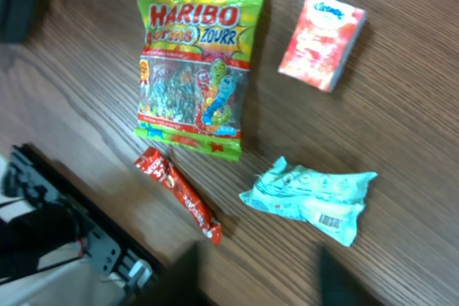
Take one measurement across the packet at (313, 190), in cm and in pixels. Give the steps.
Actual size ≈ 10.1 cm
Edge pixels: (268, 171), (362, 210)
Apparent size = sqrt((362 - 268)^2 + (210 - 171)^2) = 102 px
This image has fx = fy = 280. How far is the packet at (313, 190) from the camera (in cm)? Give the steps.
Distance = focal length * actual size / apparent size = 280 * 10.1 / 102 = 27.7 cm
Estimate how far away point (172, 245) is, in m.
0.380
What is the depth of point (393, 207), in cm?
28.0
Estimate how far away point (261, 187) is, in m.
0.266
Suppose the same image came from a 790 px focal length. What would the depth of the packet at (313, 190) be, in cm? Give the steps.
Distance = focal length * actual size / apparent size = 790 * 10.1 / 102 = 78.2 cm
